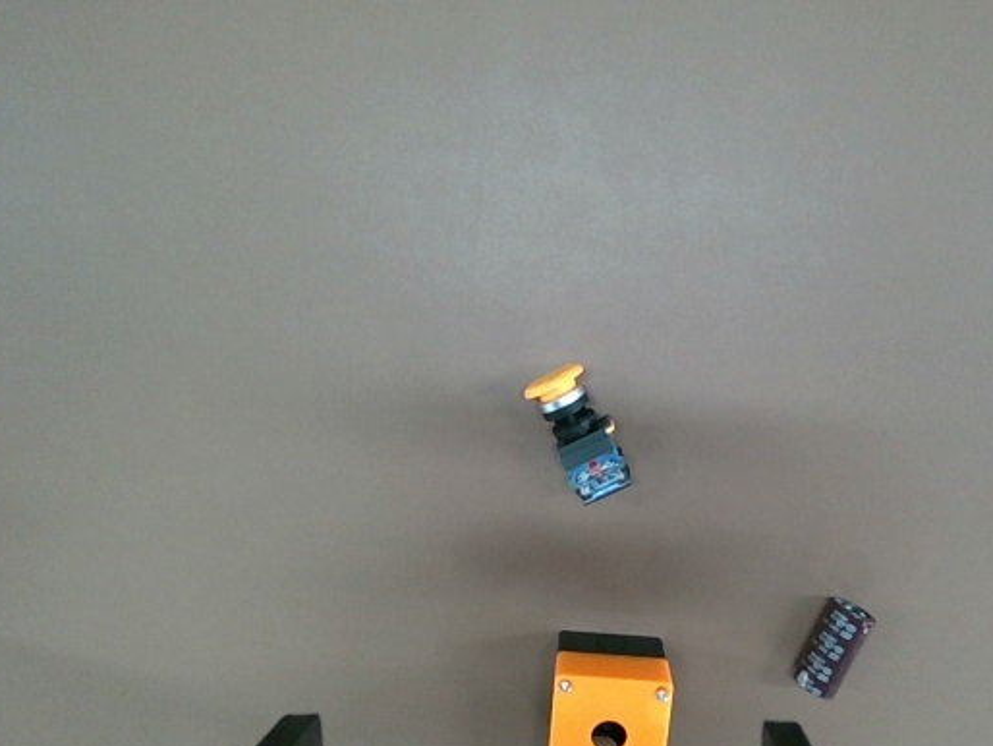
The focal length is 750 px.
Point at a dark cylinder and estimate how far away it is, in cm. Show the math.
Position in the image: (831, 644)
Endpoints: (806, 691), (855, 603)
Span in the image = sqrt((855 - 806)**2 + (691 - 603)**2) = 101 px
Actual span ~ 6.7 cm
Distance = focal length * actual span / span in the image = 750 * 6.7 / 101 = 49.8 cm
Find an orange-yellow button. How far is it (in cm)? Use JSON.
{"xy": [578, 439], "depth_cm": 44.9}
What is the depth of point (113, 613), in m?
0.500
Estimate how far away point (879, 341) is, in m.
0.464
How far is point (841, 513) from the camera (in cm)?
48.9
